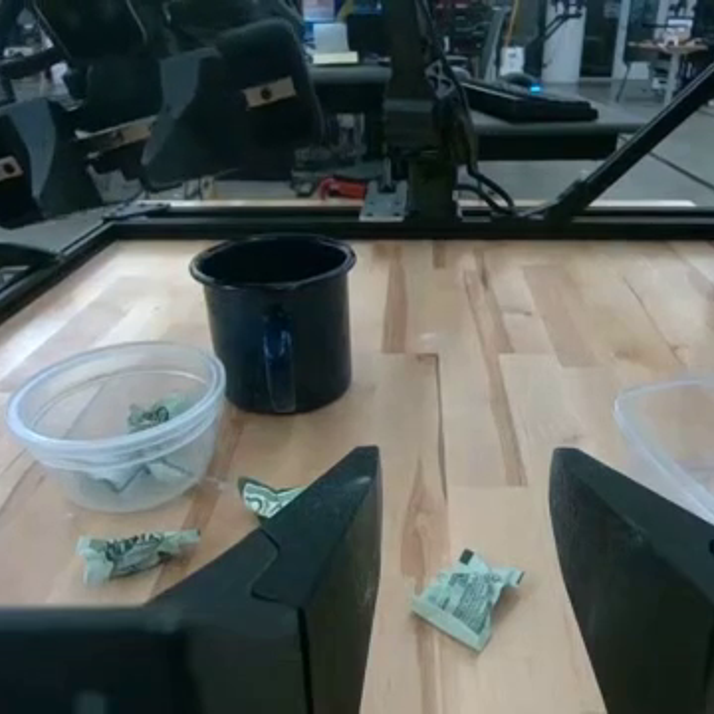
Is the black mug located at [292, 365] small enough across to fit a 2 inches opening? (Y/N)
N
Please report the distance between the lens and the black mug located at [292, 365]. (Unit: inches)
15.9 inches or so.
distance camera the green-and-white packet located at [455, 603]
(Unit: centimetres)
The camera is 27.9 centimetres from the green-and-white packet located at [455, 603].
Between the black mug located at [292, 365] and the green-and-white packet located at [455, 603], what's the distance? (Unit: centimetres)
Best guess: 18.8 centimetres.
